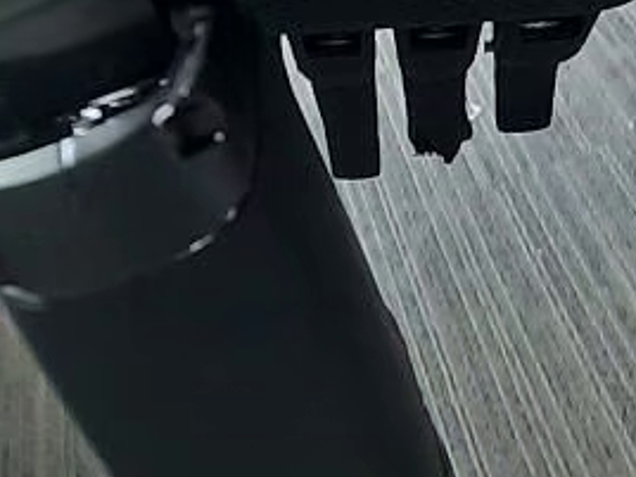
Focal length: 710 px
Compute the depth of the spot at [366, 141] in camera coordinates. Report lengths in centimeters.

approximately 15.2 centimeters

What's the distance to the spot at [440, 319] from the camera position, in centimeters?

approximately 69.5 centimeters

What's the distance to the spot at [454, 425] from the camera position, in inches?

approximately 25.3 inches

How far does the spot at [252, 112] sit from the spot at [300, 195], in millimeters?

approximately 9 millimeters

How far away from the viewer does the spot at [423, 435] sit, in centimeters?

approximately 8.4 centimeters

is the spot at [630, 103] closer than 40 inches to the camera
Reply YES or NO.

YES

